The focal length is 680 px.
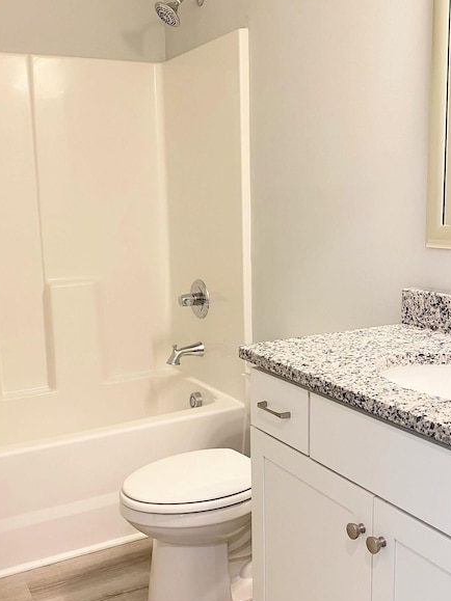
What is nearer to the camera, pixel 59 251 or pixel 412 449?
pixel 412 449

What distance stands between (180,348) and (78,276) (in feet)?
1.79

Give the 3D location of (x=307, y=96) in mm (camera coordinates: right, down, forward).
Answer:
(260, -651, 2174)

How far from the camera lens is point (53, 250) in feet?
9.51

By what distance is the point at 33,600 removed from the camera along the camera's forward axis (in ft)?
7.08

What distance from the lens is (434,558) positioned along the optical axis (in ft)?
3.64

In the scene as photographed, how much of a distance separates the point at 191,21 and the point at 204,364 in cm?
143

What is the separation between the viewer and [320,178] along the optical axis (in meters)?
2.14

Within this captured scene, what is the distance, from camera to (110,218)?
3.02m

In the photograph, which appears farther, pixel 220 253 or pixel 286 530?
pixel 220 253

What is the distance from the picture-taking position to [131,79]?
2.99 metres

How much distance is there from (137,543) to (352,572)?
1.38m

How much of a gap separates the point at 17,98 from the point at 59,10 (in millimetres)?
419

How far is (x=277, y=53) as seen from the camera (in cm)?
228

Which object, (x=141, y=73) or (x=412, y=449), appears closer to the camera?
(x=412, y=449)

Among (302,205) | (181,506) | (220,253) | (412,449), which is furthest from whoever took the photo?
(220,253)

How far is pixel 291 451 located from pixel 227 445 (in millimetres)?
1151

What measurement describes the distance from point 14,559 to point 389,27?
2.06 meters

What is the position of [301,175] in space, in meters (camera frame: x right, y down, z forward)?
(0.25, -0.41, 2.23)

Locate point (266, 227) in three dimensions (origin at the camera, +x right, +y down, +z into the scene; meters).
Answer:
(0.15, -0.26, 2.45)

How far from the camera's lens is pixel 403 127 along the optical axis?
1.82 metres

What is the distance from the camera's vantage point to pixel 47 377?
9.69ft

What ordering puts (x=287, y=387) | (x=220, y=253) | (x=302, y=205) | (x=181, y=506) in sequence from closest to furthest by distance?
(x=287, y=387), (x=181, y=506), (x=302, y=205), (x=220, y=253)
